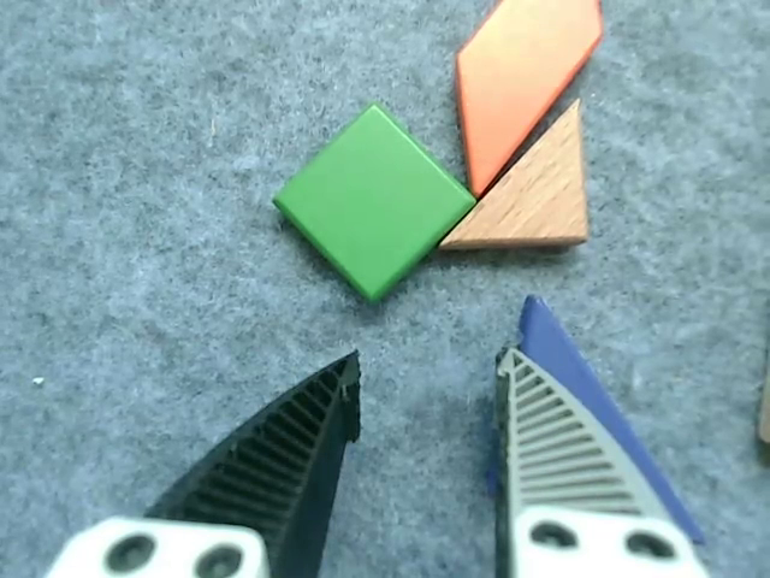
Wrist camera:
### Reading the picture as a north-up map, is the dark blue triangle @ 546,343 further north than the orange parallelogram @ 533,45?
no

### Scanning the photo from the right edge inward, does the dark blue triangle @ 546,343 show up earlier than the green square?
yes

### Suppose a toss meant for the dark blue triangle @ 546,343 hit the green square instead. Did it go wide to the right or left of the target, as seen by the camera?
left

